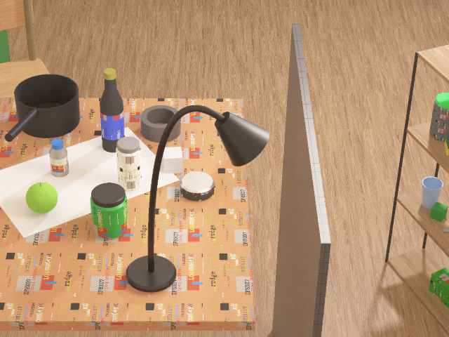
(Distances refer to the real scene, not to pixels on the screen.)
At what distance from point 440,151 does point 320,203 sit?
4.067 feet

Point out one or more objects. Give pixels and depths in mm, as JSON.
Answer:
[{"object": "can", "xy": [197, 186], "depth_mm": 2664}, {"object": "pot", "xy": [45, 97], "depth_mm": 2985}]

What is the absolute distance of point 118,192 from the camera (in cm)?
252.2

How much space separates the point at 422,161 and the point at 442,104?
99.8cm

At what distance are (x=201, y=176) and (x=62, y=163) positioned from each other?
35.1 centimetres

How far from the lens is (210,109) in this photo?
2173 mm

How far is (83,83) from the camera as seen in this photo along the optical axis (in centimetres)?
478.7

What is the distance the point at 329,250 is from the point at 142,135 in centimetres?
84.1

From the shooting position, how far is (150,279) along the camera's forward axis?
95.35 inches

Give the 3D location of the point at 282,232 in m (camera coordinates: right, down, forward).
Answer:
(0.171, 0.190, 3.208)

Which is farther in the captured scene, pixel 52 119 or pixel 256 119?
pixel 256 119

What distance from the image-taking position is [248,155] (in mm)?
2185

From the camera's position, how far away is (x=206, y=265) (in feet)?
8.16

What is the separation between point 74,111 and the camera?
2876mm

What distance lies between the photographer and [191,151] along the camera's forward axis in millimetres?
2838

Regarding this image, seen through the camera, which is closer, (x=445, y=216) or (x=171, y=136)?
(x=171, y=136)

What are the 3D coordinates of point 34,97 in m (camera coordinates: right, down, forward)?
(-0.521, -0.193, 2.972)

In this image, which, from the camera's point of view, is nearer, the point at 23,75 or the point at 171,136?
the point at 171,136
